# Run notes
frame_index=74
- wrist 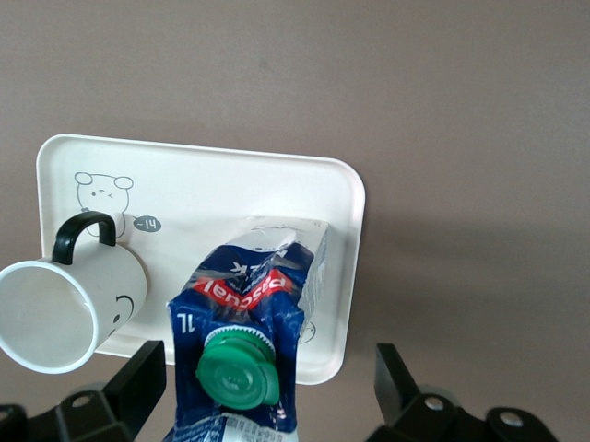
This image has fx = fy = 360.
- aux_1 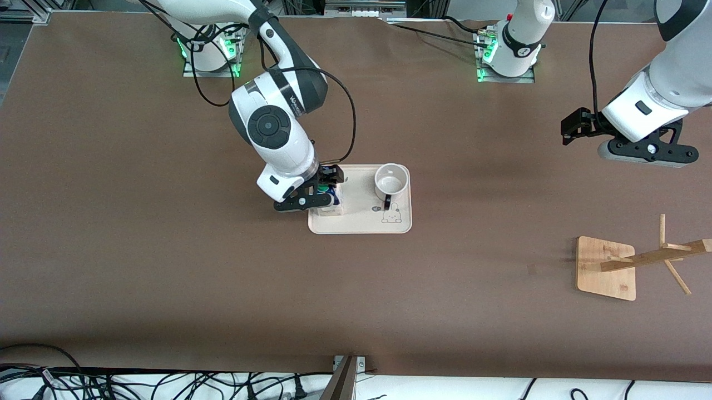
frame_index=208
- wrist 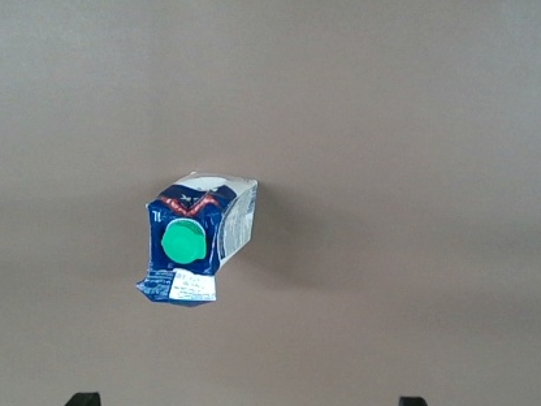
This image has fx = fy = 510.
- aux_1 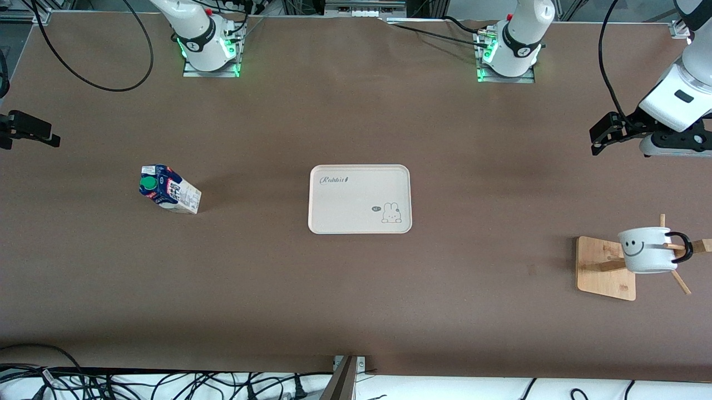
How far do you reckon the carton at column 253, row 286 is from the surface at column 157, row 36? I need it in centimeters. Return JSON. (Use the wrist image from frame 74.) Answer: {"answer_cm": 25.1}
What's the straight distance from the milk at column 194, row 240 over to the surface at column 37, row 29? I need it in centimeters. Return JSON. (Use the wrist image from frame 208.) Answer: {"answer_cm": 33.5}
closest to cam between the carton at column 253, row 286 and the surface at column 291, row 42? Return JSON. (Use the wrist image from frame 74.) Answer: {"answer": "carton at column 253, row 286"}
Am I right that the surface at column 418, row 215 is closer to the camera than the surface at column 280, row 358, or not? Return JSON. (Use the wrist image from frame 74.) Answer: {"answer": false}
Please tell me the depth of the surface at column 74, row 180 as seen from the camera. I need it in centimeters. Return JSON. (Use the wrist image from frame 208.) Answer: {"answer_cm": 57.9}
